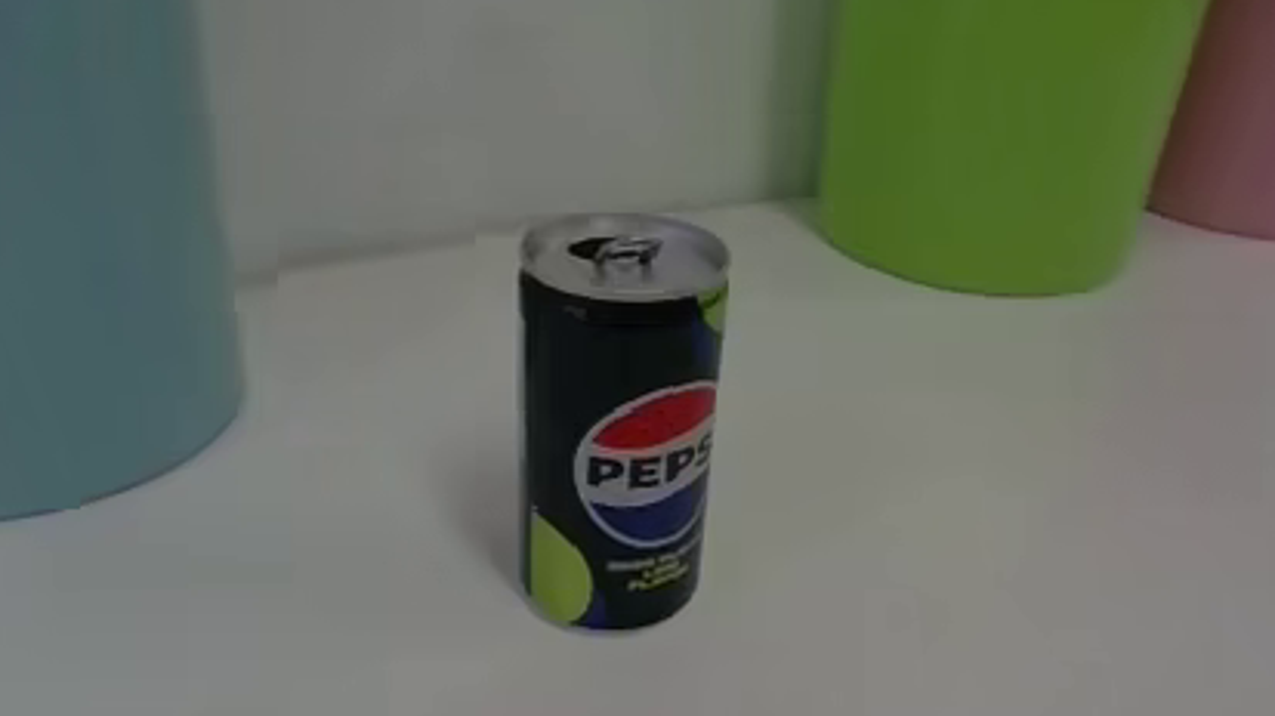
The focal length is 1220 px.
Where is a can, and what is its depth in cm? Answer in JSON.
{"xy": [622, 347], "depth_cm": 28.5}
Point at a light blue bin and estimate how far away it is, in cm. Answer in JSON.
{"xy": [54, 266], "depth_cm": 34.3}
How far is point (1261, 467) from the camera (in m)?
0.425
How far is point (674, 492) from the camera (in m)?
0.314
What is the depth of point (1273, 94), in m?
0.574
